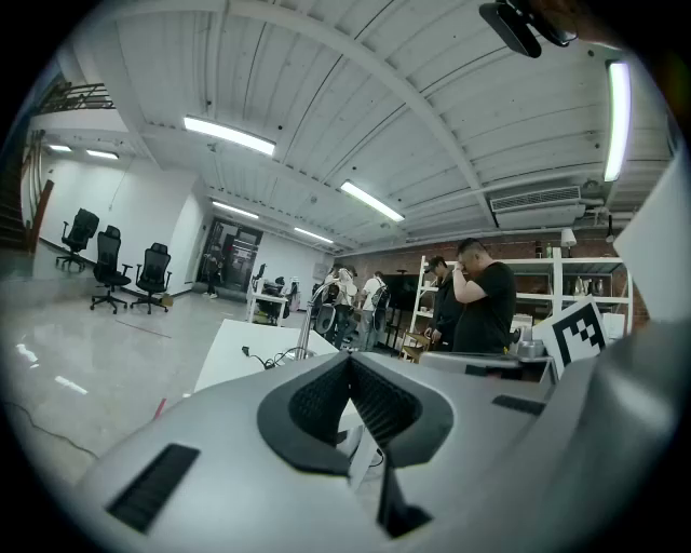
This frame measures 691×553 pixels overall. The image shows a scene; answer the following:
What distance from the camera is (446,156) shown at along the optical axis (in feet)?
4.97

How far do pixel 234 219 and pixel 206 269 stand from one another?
5.679 feet

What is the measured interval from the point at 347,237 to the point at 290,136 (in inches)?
128.26

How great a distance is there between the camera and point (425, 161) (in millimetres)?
1701

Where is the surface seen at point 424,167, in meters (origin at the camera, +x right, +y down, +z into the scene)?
(1.059, -1.439, 1.809)

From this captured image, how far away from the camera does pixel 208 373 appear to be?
336mm

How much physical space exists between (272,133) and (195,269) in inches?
176.30

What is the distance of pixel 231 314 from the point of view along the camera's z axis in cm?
309.9

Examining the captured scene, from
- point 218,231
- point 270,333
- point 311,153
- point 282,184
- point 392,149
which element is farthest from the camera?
point 218,231

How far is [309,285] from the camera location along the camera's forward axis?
16.103ft

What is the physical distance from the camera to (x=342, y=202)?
285.9cm

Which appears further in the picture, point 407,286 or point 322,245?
point 322,245

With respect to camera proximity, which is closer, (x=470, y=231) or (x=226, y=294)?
(x=470, y=231)

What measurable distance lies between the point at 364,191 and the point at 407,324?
98.39 inches

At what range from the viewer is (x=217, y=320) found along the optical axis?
254.2 cm

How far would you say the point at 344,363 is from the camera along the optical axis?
0.10 meters

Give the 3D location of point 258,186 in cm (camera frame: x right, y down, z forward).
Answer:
(-182.6, -188.2, 293.1)
